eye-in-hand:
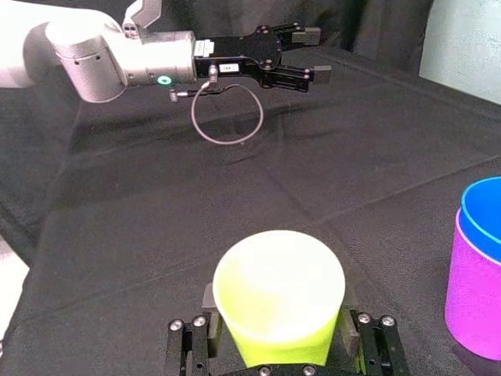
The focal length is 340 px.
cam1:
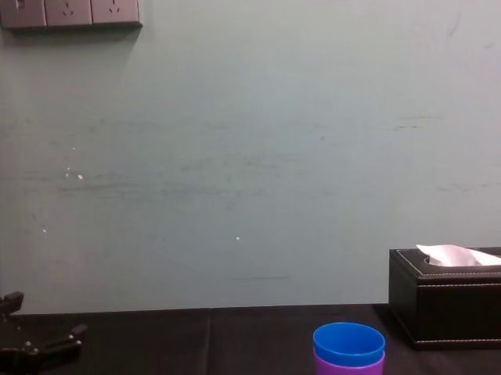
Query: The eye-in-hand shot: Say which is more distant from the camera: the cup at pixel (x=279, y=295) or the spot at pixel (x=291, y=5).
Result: spot at pixel (x=291, y=5)
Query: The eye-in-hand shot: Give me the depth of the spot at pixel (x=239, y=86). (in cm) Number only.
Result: 65.9
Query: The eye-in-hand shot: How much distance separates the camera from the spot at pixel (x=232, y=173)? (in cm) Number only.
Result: 39.9
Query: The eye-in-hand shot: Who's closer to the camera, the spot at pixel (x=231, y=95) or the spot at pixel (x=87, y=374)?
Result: spot at pixel (x=87, y=374)
